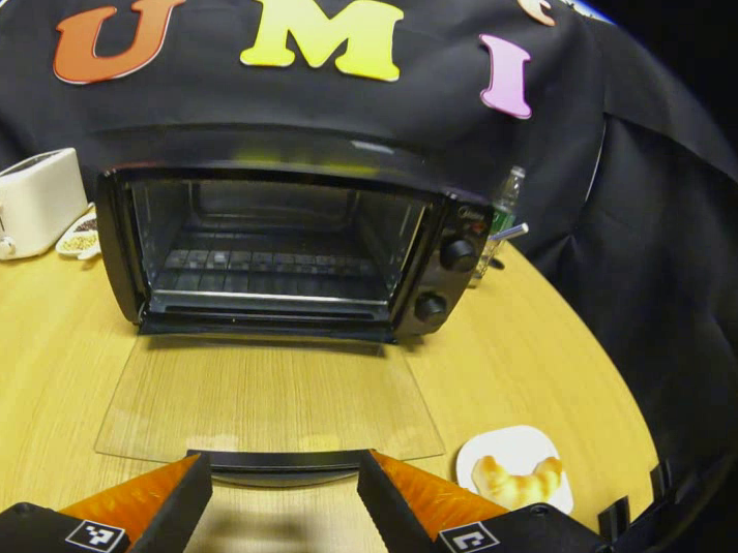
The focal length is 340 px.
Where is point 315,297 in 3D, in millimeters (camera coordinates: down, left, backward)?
(23, 53, -322)

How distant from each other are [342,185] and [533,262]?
2.953 feet

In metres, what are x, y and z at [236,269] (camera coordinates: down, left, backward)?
(-0.011, 0.138, -0.329)

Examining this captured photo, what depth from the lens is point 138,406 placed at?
19.9 centimetres

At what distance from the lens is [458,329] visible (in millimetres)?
394

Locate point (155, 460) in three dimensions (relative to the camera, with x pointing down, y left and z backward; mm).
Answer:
(151, 150, -167)

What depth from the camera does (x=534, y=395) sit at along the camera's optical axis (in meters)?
0.327

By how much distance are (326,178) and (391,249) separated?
120 millimetres

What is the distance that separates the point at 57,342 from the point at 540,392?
1.782 ft

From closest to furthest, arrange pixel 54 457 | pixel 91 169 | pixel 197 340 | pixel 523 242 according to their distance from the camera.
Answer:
pixel 54 457 < pixel 197 340 < pixel 91 169 < pixel 523 242

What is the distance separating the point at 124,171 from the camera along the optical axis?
0.181 m

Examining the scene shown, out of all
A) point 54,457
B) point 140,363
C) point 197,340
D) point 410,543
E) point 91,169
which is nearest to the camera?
point 410,543

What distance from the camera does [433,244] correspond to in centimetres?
27.5

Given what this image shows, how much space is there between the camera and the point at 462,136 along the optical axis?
0.696m

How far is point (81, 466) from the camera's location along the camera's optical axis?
133mm

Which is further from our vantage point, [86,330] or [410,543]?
[86,330]

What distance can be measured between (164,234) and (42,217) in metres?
0.271

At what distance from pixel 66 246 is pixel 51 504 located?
41.1cm

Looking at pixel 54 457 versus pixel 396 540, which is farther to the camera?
pixel 54 457

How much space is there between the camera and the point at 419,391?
0.969 feet

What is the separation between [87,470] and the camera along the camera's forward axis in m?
0.133

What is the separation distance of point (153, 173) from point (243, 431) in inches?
9.22

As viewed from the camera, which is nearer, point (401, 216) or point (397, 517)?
point (397, 517)
